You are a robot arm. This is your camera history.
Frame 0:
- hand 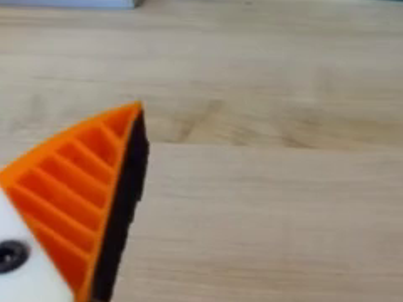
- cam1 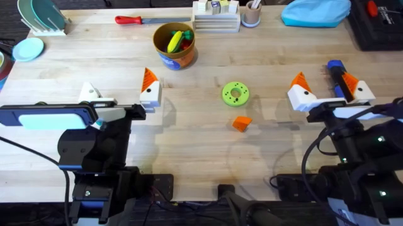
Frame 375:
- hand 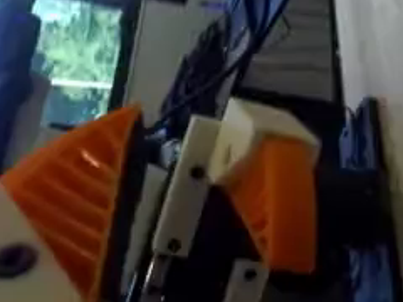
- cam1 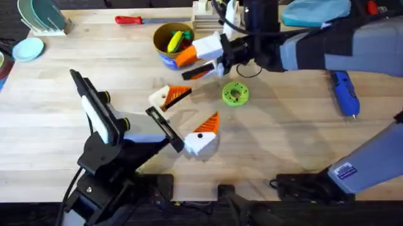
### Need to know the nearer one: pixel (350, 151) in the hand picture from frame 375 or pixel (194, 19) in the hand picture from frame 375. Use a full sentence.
Comparing pixel (350, 151) in the hand picture from frame 375 with pixel (194, 19) in the hand picture from frame 375, the nearer to the camera is pixel (350, 151) in the hand picture from frame 375.

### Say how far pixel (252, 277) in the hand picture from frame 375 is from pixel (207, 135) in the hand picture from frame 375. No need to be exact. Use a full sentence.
The straight-line distance between pixel (252, 277) in the hand picture from frame 375 and pixel (207, 135) in the hand picture from frame 375 is 3 in.

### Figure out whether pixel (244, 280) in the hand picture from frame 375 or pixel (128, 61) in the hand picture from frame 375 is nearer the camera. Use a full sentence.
Between pixel (128, 61) in the hand picture from frame 375 and pixel (244, 280) in the hand picture from frame 375, the one more in the foreground is pixel (244, 280) in the hand picture from frame 375.

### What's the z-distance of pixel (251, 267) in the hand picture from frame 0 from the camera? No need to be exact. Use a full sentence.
The range from the camera to pixel (251, 267) in the hand picture from frame 0 is 13 in.

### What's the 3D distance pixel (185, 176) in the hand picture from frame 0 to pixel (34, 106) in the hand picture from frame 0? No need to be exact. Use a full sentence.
The real-world distance between pixel (185, 176) in the hand picture from frame 0 and pixel (34, 106) in the hand picture from frame 0 is approximately 5 in.

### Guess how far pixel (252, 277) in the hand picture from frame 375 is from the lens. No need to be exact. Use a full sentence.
Measured from the camera, pixel (252, 277) in the hand picture from frame 375 is 13 in away.

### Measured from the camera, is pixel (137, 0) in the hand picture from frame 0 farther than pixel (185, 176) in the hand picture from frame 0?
Yes.

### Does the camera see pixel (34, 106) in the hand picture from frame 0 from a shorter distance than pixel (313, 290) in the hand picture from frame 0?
No.

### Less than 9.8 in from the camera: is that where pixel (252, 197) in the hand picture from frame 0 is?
No.

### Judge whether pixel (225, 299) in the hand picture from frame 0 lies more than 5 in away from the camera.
Yes.

